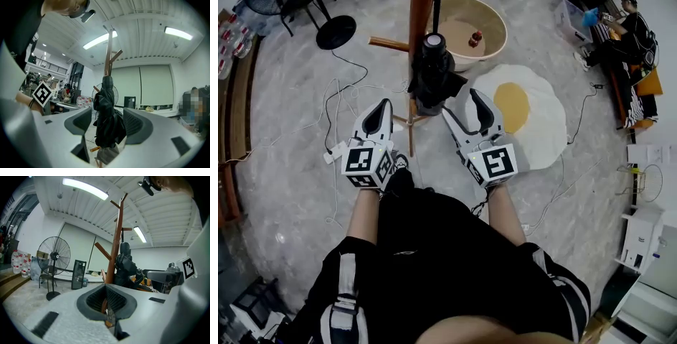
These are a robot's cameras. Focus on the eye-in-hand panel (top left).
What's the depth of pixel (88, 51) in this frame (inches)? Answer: Roughly 80.1 inches from the viewpoint.
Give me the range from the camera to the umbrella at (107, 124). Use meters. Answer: About 0.131 meters.
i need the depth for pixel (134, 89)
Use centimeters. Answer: Maybe 220.8 centimeters.
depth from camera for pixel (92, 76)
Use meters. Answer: 3.408 meters from the camera.
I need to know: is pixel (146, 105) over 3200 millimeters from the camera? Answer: No
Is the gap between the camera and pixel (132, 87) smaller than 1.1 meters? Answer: No
